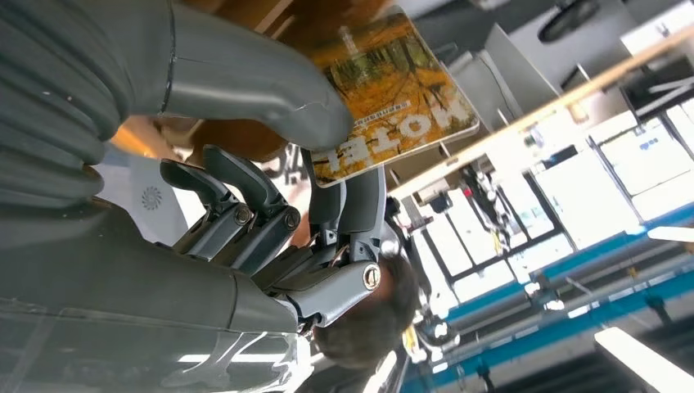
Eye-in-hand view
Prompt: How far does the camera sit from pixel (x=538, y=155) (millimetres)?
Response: 2878 mm

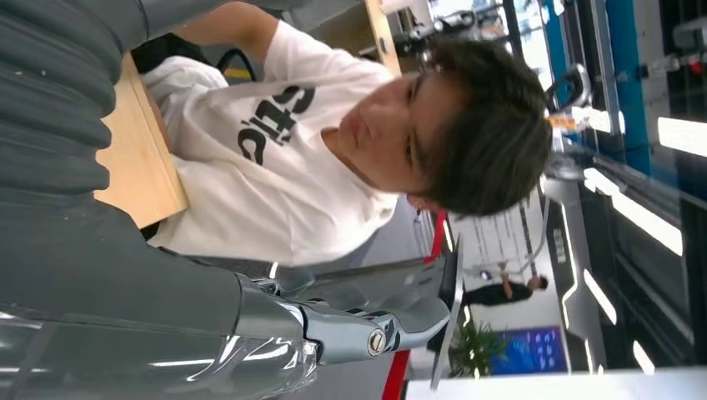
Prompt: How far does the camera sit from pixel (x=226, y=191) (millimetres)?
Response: 514 mm

